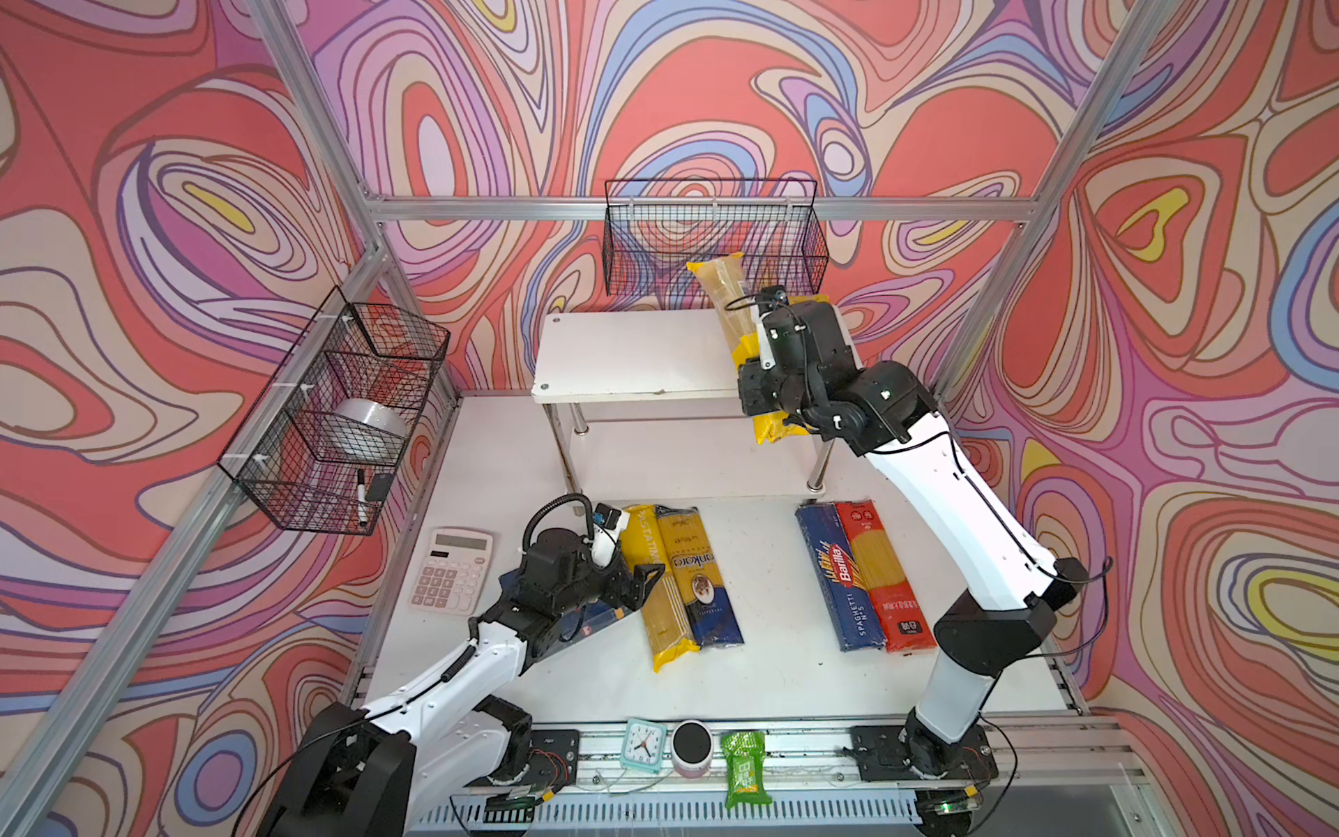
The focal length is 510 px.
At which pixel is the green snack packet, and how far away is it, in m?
(746, 752), 0.743 m
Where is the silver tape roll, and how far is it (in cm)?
(360, 411), 75.2 cm
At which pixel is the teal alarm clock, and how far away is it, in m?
(643, 741), 0.743 m
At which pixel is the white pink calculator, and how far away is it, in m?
(451, 580), 0.904 m
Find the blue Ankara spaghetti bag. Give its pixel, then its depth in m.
(711, 621), 0.861 m
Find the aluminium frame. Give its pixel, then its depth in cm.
(139, 632), 50.4 cm
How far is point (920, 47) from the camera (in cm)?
77.2
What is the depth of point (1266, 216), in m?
0.581
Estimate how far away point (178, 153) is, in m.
0.589
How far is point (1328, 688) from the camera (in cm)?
52.5
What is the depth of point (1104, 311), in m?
0.798
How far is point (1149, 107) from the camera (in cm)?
73.3
